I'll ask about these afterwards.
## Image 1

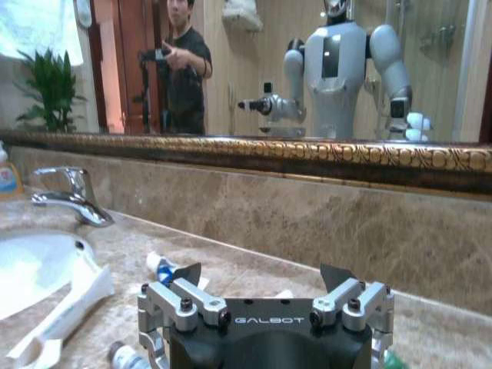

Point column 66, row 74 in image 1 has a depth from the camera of 47.9 inches.
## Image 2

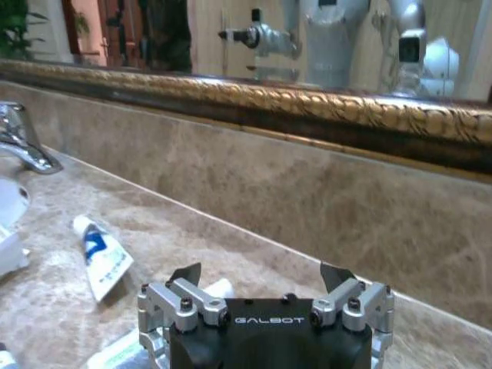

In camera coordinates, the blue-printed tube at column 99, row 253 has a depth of 13.8 inches.
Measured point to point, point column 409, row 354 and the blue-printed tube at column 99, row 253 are 15.4 inches apart.
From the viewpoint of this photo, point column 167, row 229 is 16.6 inches away.
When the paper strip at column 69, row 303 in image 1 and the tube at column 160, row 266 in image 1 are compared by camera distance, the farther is the tube.
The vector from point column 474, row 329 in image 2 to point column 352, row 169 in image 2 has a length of 7.3 inches.
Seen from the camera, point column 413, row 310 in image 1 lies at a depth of 14.3 inches.
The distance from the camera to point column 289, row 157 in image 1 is 17.6 inches.
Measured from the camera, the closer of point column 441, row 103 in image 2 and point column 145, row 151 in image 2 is point column 441, row 103 in image 2.
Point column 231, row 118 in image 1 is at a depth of 107.7 inches.
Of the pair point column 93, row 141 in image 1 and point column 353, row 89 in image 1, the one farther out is point column 353, row 89 in image 1.
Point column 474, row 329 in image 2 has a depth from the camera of 10.9 inches.
